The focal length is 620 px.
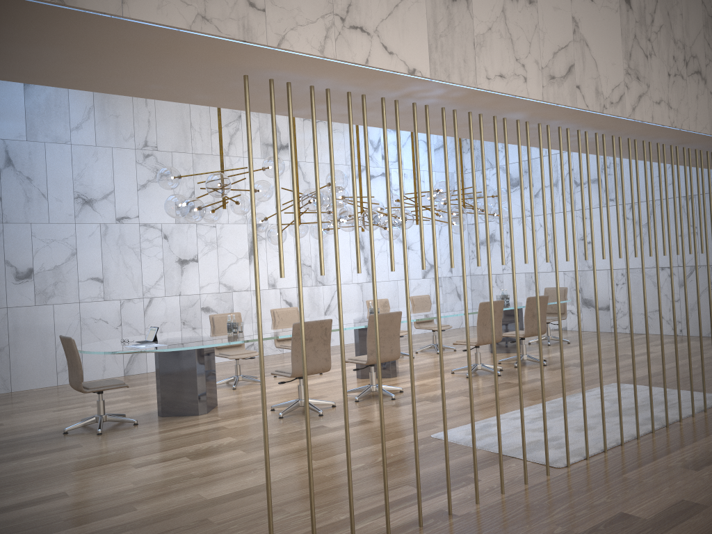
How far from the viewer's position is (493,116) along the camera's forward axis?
4069 mm

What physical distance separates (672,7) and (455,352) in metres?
6.75

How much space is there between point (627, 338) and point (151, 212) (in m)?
8.68

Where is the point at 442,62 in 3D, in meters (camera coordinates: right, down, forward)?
(0.48, -1.13, 3.40)

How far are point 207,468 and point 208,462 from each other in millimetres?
167

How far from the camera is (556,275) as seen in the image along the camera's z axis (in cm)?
441

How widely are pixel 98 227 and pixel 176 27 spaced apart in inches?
322

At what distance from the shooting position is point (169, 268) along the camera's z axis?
10.6 metres

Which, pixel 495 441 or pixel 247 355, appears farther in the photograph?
pixel 247 355

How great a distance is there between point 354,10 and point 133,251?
8.15 metres

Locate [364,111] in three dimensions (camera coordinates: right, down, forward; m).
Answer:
(0.05, -0.86, 3.40)

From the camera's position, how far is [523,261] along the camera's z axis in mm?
13866

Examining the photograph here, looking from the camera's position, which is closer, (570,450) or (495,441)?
(570,450)

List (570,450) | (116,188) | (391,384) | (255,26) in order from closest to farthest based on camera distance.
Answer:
(255,26)
(570,450)
(391,384)
(116,188)

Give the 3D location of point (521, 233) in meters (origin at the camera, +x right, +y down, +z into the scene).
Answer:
(3.73, -0.76, 13.87)

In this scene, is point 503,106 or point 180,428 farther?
point 180,428

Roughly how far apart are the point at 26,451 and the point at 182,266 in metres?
5.34

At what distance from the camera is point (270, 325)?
817cm

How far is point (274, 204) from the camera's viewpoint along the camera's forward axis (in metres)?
11.9

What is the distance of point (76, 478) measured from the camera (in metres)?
4.78

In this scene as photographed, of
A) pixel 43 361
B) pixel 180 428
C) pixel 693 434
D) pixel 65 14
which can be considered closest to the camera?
pixel 65 14

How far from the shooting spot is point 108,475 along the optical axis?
190 inches

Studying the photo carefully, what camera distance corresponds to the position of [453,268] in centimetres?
1479
